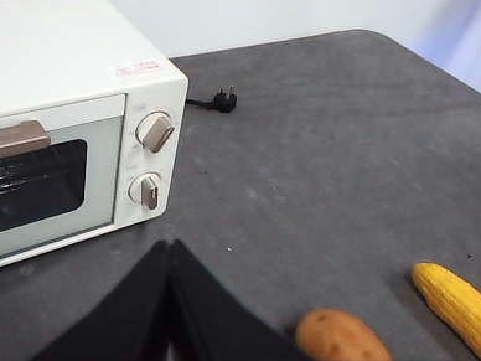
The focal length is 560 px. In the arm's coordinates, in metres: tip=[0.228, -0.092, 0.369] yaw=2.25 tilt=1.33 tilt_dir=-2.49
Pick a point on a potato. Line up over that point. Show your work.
Potato: pixel (344, 340)
Spot straight below the gripper: below the picture
Offset right in the picture: about 0.186 m
Offset up in the picture: about 0.220 m
Picture right, in the arm's axes = (cos(yaw), sin(yaw)) = (cos(2.25), sin(2.25)) = (-0.628, 0.778)
Picture up, in the arm's axes = (-sin(yaw), cos(yaw)) = (-0.778, -0.628)
Move = offset right * picture right + offset up * picture up = 0.186 * (-0.628, 0.778) + 0.220 * (-0.778, -0.628) = (-0.288, 0.007) m
New position = tip + move = (0.228, -0.092) + (-0.288, 0.007) = (-0.060, -0.085) m
Distance to move = sqrt((-0.288)^2 + 0.007^2) = 0.288 m
Lined up before moving (within 0.02 m)? 0.288 >= 0.02, so no
